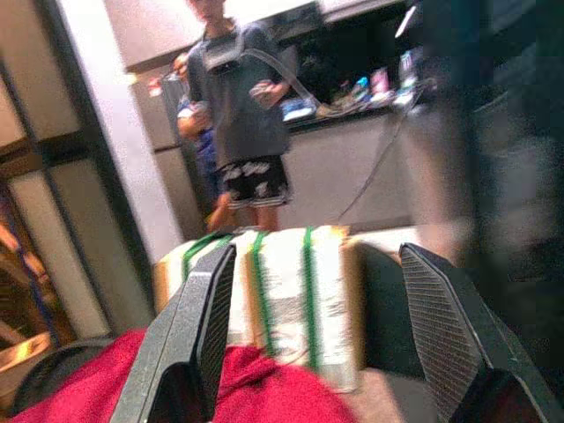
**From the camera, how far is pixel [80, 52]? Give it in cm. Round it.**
Approximately 106 cm

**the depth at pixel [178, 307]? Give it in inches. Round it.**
Approximately 3 in

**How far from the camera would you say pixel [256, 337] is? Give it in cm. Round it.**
Approximately 40 cm

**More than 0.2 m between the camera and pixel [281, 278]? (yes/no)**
Yes

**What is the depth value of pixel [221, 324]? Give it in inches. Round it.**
Approximately 3 in

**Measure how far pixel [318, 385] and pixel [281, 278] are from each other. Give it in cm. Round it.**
Approximately 12 cm

